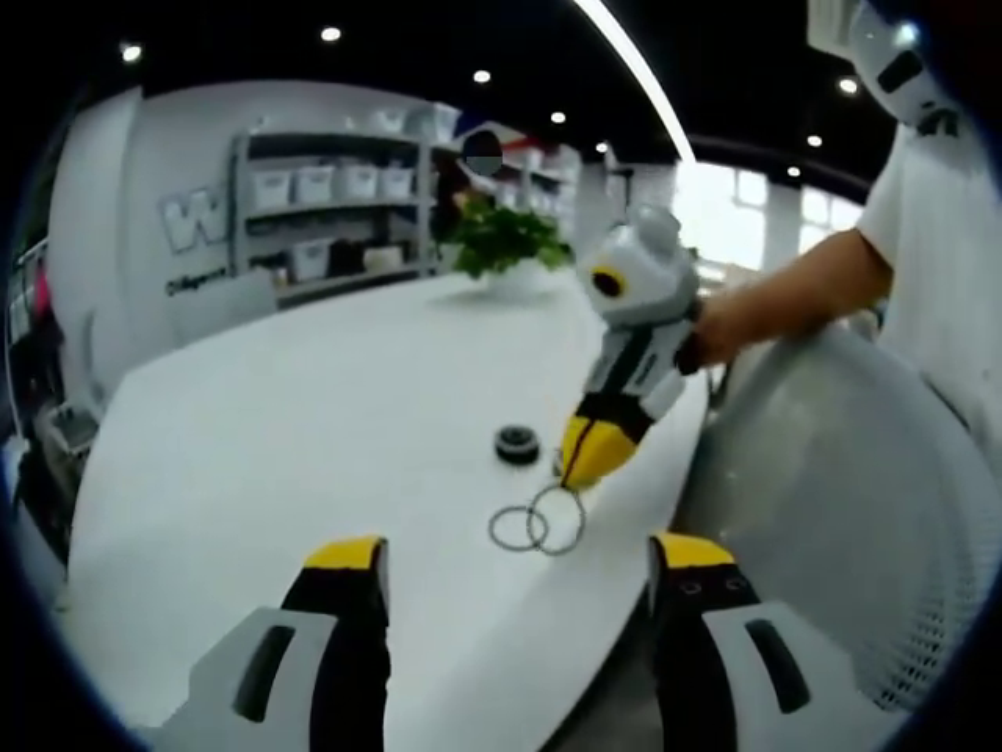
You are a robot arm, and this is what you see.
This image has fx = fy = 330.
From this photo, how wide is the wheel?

0.040 m

